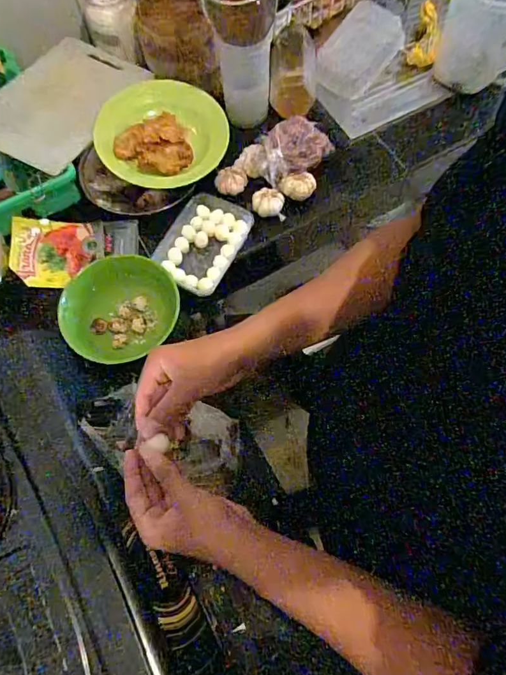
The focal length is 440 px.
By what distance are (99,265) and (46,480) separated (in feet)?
1.069

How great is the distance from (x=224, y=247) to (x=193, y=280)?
0.261 ft

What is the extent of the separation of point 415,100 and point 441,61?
76 mm

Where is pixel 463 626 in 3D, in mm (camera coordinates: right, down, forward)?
(186, 256, 377)

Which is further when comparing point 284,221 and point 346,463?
point 284,221

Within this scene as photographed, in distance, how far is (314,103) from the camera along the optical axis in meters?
0.828

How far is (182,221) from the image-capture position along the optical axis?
0.763 m

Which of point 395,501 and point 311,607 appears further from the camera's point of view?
point 395,501

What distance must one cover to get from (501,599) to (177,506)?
316mm

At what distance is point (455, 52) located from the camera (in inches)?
33.44

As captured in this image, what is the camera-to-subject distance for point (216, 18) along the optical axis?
0.716 meters

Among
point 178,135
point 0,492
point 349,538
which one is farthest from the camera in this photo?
point 178,135

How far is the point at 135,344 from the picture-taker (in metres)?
0.677

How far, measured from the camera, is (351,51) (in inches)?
33.94

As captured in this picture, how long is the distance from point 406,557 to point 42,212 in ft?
2.464

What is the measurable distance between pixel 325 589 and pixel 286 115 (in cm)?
78.0

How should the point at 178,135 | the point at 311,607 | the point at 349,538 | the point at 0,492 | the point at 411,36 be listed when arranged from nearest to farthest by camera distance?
the point at 311,607 → the point at 349,538 → the point at 0,492 → the point at 178,135 → the point at 411,36

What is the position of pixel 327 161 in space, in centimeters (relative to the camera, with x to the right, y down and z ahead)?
(13.0, -30.7, 79.4)

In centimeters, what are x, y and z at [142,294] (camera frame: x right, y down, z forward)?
(-17.2, -6.6, 69.8)

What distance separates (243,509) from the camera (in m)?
0.456

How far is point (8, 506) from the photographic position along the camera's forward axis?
1.634 feet

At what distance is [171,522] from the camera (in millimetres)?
435

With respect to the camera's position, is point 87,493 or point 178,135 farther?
point 178,135
